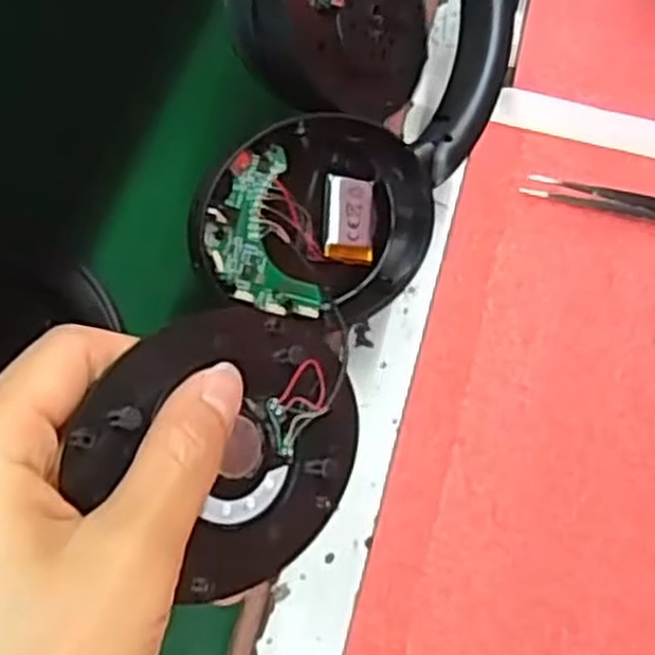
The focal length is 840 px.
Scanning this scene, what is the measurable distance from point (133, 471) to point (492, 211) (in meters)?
0.233

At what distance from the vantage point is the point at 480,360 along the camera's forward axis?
356 millimetres

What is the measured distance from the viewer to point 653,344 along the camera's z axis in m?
0.356

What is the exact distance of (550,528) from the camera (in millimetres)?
336

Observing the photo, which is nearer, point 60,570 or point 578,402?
point 60,570

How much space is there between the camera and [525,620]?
0.327 m

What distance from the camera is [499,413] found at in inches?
13.74

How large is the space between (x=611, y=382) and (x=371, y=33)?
174mm

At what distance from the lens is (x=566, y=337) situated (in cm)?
35.9

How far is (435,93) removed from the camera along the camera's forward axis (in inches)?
15.77

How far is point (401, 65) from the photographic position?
1.014 feet

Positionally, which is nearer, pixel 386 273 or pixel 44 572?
pixel 44 572

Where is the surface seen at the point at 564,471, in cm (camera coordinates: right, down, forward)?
(9.3, 5.4, 34.1)

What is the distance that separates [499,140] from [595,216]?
0.056 m

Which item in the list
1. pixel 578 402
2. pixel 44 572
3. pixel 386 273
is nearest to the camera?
pixel 44 572

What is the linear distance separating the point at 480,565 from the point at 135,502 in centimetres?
18.2

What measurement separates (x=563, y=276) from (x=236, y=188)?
0.163 m

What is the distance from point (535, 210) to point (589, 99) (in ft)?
0.215

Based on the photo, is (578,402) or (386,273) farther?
(578,402)

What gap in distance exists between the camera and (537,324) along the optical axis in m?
0.361

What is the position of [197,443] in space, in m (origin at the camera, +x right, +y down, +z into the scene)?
(-0.030, 0.025, 0.202)

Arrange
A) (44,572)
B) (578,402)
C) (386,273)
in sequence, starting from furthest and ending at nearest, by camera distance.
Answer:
(578,402) → (386,273) → (44,572)

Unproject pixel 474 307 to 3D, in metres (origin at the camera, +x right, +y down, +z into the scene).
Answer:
(0.063, -0.011, 0.363)
